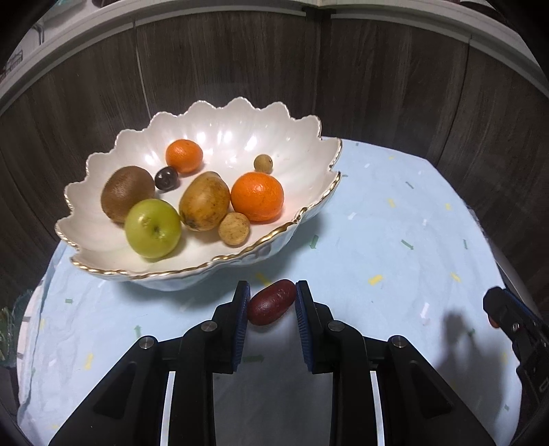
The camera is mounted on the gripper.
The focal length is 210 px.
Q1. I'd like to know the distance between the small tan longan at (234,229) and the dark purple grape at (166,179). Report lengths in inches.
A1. ~4.6 inches.

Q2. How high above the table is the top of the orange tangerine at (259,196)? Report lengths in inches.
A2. ~1.9 inches.

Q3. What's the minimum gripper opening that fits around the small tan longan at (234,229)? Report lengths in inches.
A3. ~0.9 inches.

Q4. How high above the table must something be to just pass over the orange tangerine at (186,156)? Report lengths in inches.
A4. ~2.0 inches.

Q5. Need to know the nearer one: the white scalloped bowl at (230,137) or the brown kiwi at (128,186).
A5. The brown kiwi.

